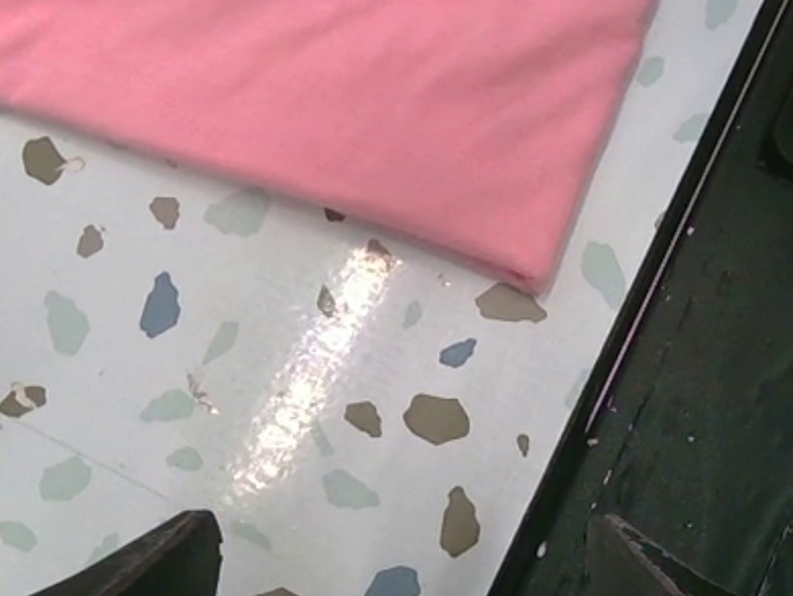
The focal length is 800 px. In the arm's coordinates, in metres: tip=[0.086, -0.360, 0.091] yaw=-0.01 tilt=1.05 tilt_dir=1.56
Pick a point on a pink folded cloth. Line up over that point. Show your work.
Pink folded cloth: pixel (312, 53)
Spot straight below the gripper: (413, 548)
Gap right in the picture ≈ -0.030 m
Gap up in the picture ≈ 0.148 m
Picture right, in the arm's axes = (cos(yaw), sin(yaw)) = (cos(-0.01), sin(-0.01)) = (1.000, -0.010)
Picture up, in the arm's axes = (-sin(yaw), cos(yaw)) = (0.010, 1.000)
Move = gap right * picture right + gap up * picture up = -0.030 * (1.000, -0.010) + 0.148 * (0.010, 1.000) = (-0.029, 0.148) m
New position = tip + move = (0.086, -0.360) + (-0.029, 0.148) = (0.057, -0.212) m
Length of the move = sqrt((-0.029)^2 + 0.148^2) = 0.151 m
Lined up before moving (within 0.02 m)? 0.151 >= 0.02, so no
